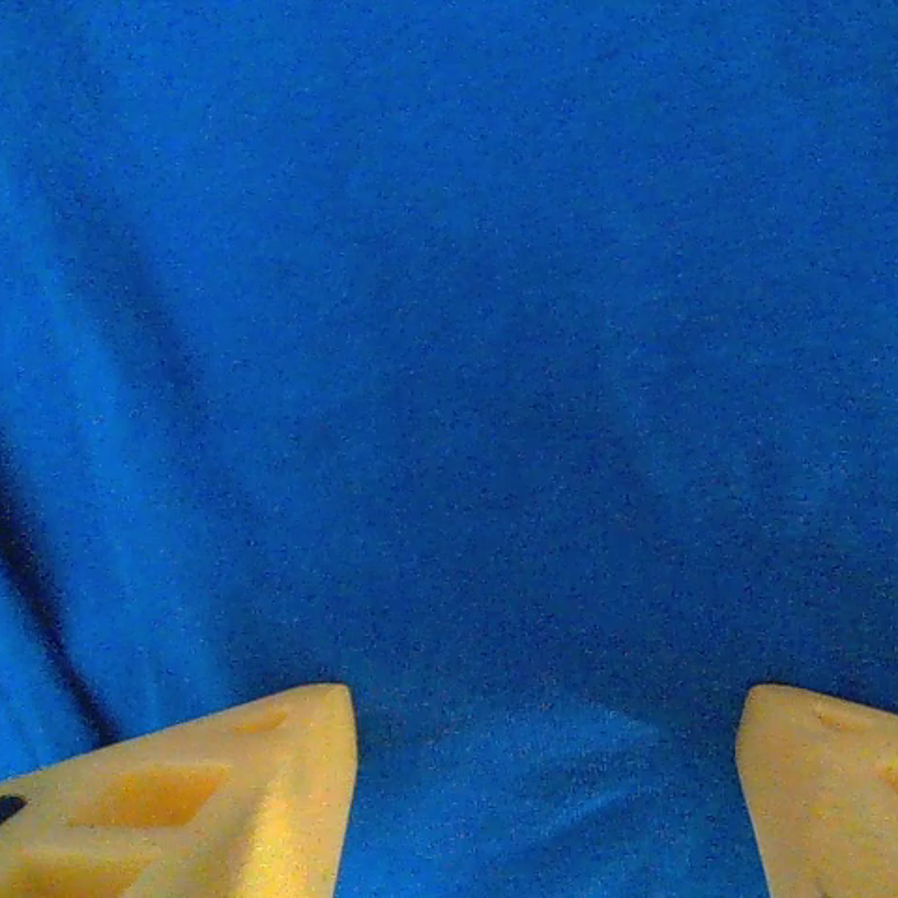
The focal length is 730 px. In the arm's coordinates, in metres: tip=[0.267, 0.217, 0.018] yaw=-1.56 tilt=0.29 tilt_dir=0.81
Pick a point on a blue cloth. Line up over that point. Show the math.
Blue cloth: at (554, 375)
Where the gripper would land: (555, 707)
Error right in the image ≈ 0.000 m
Error up in the image ≈ 0.043 m
Image right, in the arm's axes = (cos(yaw), sin(yaw)) = (cos(-1.56), sin(-1.56)) = (0.011, -1.000)
Image up, in the arm's axes = (-sin(yaw), cos(yaw)) = (1.000, 0.011)
Move = error right × image right + error up × image up = 0.000 × (0.011, -1.000) + 0.043 × (1.000, 0.011) = (0.043, 0.000) m
Target = tip + move = (0.267, 0.217) + (0.043, 0.000) = (0.310, 0.217) m
Distance to move = √(0.043² + 0.000²) = 0.043 m
Lined up before moving (within 0.02 m)? 0.043 ≥ 0.02, so no
